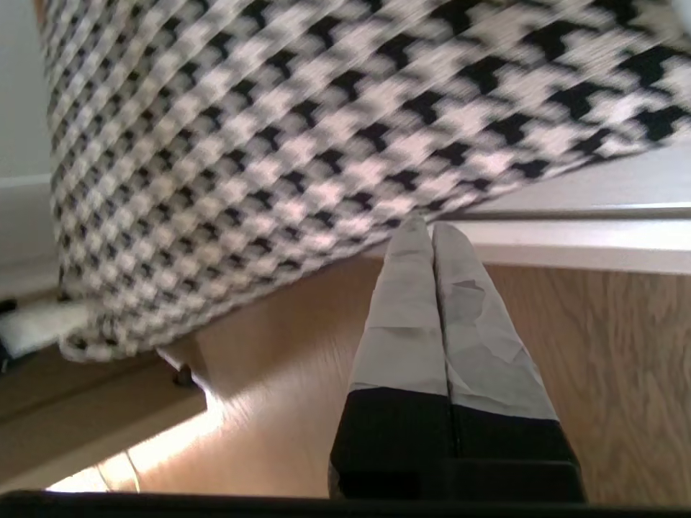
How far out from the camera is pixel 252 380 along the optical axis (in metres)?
0.702

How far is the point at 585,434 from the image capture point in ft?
1.119

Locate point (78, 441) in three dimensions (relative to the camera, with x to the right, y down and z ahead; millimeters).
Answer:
(-385, 265, 706)

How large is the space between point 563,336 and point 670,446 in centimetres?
10.0

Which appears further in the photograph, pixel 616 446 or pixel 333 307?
pixel 333 307

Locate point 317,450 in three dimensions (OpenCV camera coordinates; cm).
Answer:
(-3.6, 25.6, 62.5)

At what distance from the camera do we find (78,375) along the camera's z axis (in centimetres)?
86.0

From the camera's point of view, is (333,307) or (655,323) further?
(333,307)

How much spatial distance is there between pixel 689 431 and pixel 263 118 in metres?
0.331

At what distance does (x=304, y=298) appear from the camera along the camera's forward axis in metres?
0.556

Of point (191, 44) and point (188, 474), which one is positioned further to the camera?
point (188, 474)

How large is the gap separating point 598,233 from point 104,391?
0.822 metres

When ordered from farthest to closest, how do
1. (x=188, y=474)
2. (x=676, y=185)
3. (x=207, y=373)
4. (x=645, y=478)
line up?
(x=188, y=474) > (x=207, y=373) > (x=645, y=478) > (x=676, y=185)

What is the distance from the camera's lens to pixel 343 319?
0.516 m

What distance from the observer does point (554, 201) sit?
250mm

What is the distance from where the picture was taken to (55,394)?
807 millimetres

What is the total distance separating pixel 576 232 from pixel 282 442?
0.564 metres

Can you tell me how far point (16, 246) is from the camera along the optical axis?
0.532 metres

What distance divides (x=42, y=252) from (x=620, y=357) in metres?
0.586

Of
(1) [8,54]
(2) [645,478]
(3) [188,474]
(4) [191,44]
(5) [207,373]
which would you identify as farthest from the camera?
(3) [188,474]

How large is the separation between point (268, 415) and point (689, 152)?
628 mm

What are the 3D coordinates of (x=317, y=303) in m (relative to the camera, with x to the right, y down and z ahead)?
(-0.031, 0.051, 0.542)

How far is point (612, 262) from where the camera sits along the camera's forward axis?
24.1cm
